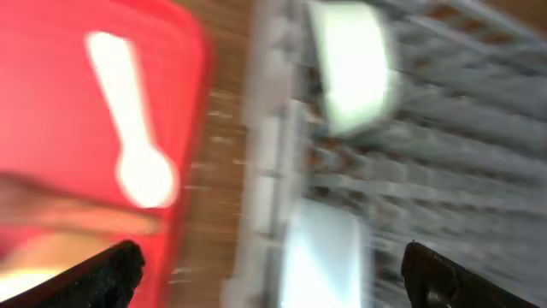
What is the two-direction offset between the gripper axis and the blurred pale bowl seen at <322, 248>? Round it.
right by 3 cm / down by 6 cm
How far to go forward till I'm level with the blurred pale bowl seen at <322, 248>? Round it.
7 cm
